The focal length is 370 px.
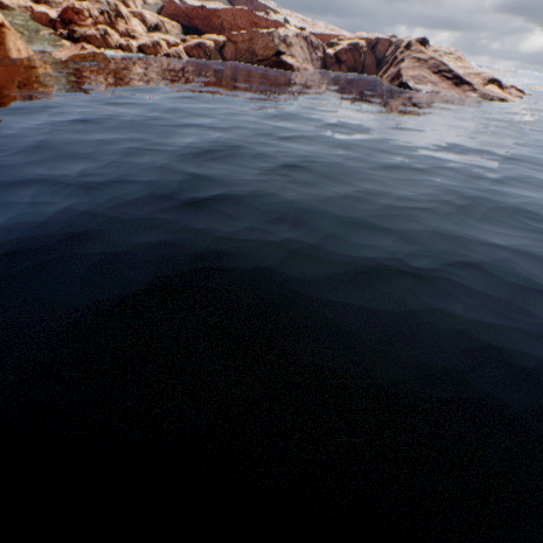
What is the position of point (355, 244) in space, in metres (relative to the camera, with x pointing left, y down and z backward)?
(-4.47, -1.35, -20.71)

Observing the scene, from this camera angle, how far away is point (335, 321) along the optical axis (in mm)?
14605

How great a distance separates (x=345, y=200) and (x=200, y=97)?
117 ft

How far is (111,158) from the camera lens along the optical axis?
27397 mm

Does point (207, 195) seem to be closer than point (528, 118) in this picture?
Yes

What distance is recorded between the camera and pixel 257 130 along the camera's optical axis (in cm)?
4068

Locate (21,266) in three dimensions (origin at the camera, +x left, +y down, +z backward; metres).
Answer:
(10.19, -0.16, -14.72)

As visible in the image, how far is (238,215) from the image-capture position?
21.9 meters

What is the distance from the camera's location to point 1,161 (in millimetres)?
24079

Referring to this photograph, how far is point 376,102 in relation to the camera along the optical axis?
71407mm

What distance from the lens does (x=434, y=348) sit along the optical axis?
14037 millimetres

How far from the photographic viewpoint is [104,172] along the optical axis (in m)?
24.8

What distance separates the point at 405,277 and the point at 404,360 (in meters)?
6.08

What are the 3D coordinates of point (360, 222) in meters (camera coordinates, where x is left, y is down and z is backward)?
(-5.29, -2.85, -23.41)

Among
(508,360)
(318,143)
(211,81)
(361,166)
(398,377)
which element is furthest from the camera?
(211,81)

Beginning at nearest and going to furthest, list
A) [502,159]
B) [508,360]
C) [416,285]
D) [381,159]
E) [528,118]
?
[508,360] → [416,285] → [381,159] → [502,159] → [528,118]

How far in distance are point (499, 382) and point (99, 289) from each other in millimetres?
14873

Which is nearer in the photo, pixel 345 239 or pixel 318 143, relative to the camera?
pixel 345 239

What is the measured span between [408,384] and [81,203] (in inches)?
729

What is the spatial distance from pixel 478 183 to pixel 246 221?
76.2ft

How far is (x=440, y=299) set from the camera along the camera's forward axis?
56.0ft

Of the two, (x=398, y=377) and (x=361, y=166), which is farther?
(x=361, y=166)

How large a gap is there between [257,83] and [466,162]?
152 ft
